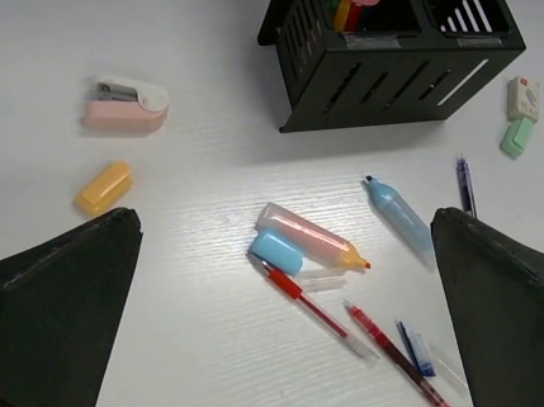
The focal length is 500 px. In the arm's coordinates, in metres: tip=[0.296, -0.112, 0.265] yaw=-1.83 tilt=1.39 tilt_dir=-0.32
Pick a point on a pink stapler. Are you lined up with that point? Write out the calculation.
Pink stapler: pixel (126, 105)
Where the gripper would land if lowered vertically: (194, 342)
Gap right in the image ≈ -0.074 m
Gap up in the image ≈ 0.175 m
Image right, in the arm's axes = (cos(yaw), sin(yaw)) = (cos(-1.83), sin(-1.83)) = (-0.256, -0.967)
Image up, in the arm's axes = (-sin(yaw), cos(yaw)) = (0.967, -0.256)
Move = gap right × image right + gap up × image up = -0.074 × (-0.256, -0.967) + 0.175 × (0.967, -0.256) = (0.188, 0.027) m
Target = tip + move = (0.296, -0.112) + (0.188, 0.027) = (0.484, -0.085) m
Distance to move = √(0.188² + 0.027²) = 0.190 m
Lined up (within 0.02 m)? 0.190 ≥ 0.02, so no
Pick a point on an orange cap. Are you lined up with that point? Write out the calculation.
Orange cap: pixel (104, 187)
Where the gripper would land if lowered vertically: (194, 342)
Gap right in the image ≈ -0.080 m
Gap up in the image ≈ 0.107 m
Image right, in the arm's axes = (cos(yaw), sin(yaw)) = (cos(-1.83), sin(-1.83)) = (-0.256, -0.967)
Image up, in the arm's axes = (-sin(yaw), cos(yaw)) = (0.967, -0.256)
Move = gap right × image right + gap up × image up = -0.080 × (-0.256, -0.967) + 0.107 × (0.967, -0.256) = (0.124, 0.050) m
Target = tip + move = (0.296, -0.112) + (0.124, 0.050) = (0.420, -0.062) m
Distance to move = √(0.124² + 0.050²) = 0.134 m
Lined up (within 0.02 m)? 0.134 ≥ 0.02, so no
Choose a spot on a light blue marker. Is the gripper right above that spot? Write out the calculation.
Light blue marker: pixel (401, 214)
Where the gripper would land if lowered vertically: (194, 342)
Gap right in the image ≈ 0.175 m
Gap up in the image ≈ 0.117 m
Image right, in the arm's axes = (cos(yaw), sin(yaw)) = (cos(-1.83), sin(-1.83)) = (-0.256, -0.967)
Image up, in the arm's axes = (-sin(yaw), cos(yaw)) = (0.967, -0.256)
Move = gap right × image right + gap up × image up = 0.175 × (-0.256, -0.967) + 0.117 × (0.967, -0.256) = (0.068, -0.199) m
Target = tip + move = (0.296, -0.112) + (0.068, -0.199) = (0.364, -0.311) m
Distance to move = √(0.068² + (-0.199)²) = 0.210 m
Lined up (within 0.02 m)? 0.210 ≥ 0.02, so no
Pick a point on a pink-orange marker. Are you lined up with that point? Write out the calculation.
Pink-orange marker: pixel (312, 236)
Where the gripper would land if lowered vertically: (194, 342)
Gap right in the image ≈ 0.088 m
Gap up in the image ≈ 0.086 m
Image right, in the arm's axes = (cos(yaw), sin(yaw)) = (cos(-1.83), sin(-1.83)) = (-0.256, -0.967)
Image up, in the arm's axes = (-sin(yaw), cos(yaw)) = (0.967, -0.256)
Move = gap right × image right + gap up × image up = 0.088 × (-0.256, -0.967) + 0.086 × (0.967, -0.256) = (0.061, -0.107) m
Target = tip + move = (0.296, -0.112) + (0.061, -0.107) = (0.357, -0.219) m
Distance to move = √(0.061² + (-0.107)²) = 0.123 m
Lined up (within 0.02 m)? 0.123 ≥ 0.02, so no
